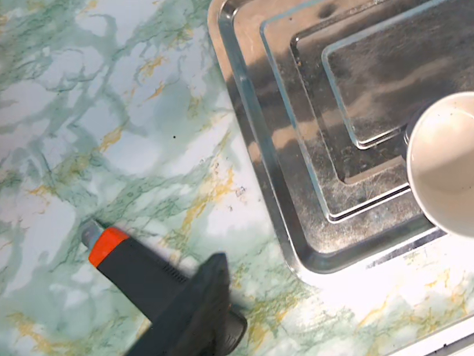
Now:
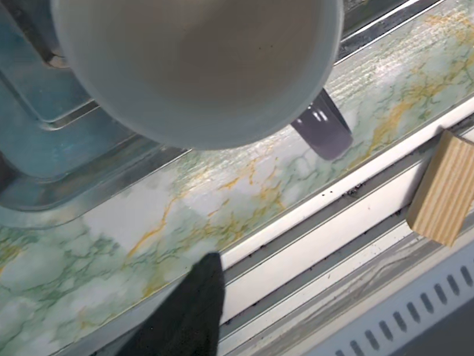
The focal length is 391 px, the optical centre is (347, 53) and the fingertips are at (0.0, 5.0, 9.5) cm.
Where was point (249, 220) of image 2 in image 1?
[441, 318]
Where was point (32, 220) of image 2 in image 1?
[316, 280]
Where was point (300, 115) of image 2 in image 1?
out of view
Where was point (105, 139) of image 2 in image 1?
[360, 234]
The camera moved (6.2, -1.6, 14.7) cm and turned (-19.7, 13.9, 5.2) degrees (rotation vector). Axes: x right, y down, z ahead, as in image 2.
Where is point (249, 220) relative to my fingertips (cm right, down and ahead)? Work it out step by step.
Match in image 1: (441, 318)
Lens distortion: small
Without the rotation = (441, 318) rotated by (19.7, -13.9, -5.2) degrees = (351, 145)
Parallax in x = 351 - 249 = 102 px
Pixels from centre = 351 - 347 = 4 px
Depth = (focal length × move right - pixels from centre × move ahead) / parallax = (391 × 6.2 - 4 × 14.7) / 102 = (2424.2 - 58.8) / 102 = 2365.4 / 102 = 23.2 cm
Right of the camera ≈ -5.8 cm
Down from the camera ≈ 9.3 cm
From the fingertips = (right, down, depth) - fingertips = (-5.8, 9.3, 23.2) - (0.0, 5.0, 9.5) = (-5.8, 4.3, 13.7) cm
Between the fingers? no
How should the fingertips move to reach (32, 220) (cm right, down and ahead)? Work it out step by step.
Match in image 1: (316, 280)
Lens distortion: small
Without the rotation = (316, 280) rotated by (19.7, -13.9, -5.2) degrees = (240, 136)
Parallax in x = 240 - 32 = 208 px
Pixels from centre = 240 - 347 = -107 px
Depth = (focal length × move right - pixels from centre × move ahead) / parallax = (391 × 6.2 - (-107) × 14.7) / 208 = (2424.2 - (-1572.9)) / 208 = 3997.1 / 208 = 19.2 cm
Right of the camera ≈ -15.6 cm
Down from the camera ≈ 7.7 cm
From the fingertips = (right, down, depth) - fingertips = (-15.6, 7.7, 19.2) - (0.0, 5.0, 9.5) = (-15.6, 2.7, 9.7) cm
Between the fingers? no
